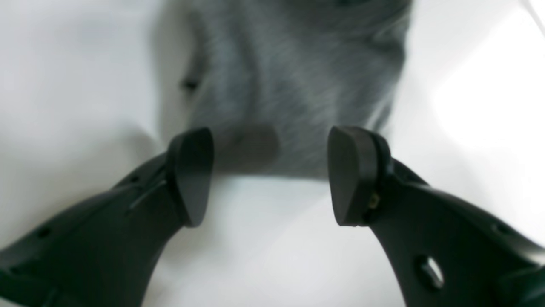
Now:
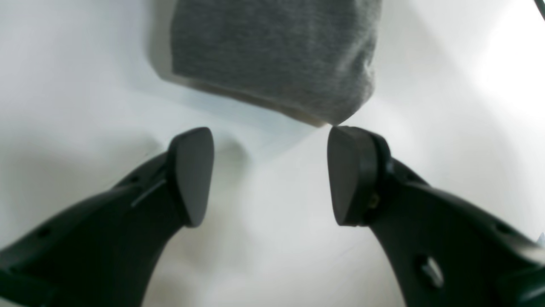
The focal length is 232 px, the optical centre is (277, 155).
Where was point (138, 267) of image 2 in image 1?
on the gripper
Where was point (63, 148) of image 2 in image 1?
hidden
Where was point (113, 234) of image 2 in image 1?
on the gripper
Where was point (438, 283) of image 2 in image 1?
on the gripper
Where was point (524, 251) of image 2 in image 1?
on the gripper
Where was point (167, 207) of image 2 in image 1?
on the gripper
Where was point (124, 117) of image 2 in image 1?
hidden
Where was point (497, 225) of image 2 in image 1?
on the gripper
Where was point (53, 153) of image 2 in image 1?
hidden
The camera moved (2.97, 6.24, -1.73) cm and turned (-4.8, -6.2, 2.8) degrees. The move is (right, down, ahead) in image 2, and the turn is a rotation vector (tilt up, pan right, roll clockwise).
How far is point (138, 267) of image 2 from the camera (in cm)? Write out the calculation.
Same point in image 1: it moves with the camera, so can't triangulate
Depth ≈ 7.0 cm
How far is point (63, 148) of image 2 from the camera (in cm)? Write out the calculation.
Same point in image 1: hidden, so can't triangulate
Depth ≈ 16.2 cm
